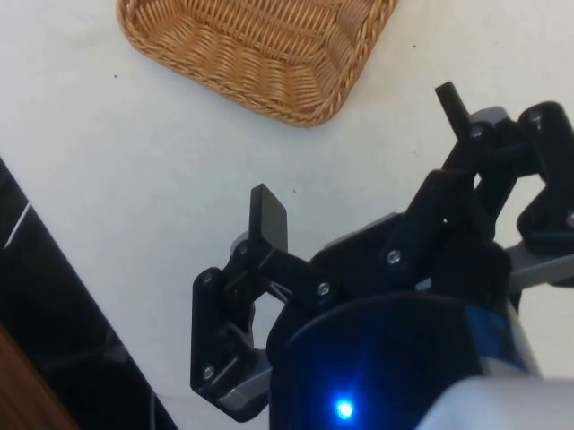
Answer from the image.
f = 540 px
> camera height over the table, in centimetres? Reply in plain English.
It's 49.6 cm up.
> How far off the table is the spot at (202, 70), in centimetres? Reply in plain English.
Its height is 6.0 cm.
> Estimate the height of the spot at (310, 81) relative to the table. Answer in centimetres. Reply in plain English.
It's 2.7 cm up.
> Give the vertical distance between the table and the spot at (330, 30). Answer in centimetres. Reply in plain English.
It's 1.7 cm up.
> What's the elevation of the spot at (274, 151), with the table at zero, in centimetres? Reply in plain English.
It's 0.0 cm up.
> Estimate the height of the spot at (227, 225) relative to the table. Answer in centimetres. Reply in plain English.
It's 0.0 cm up.
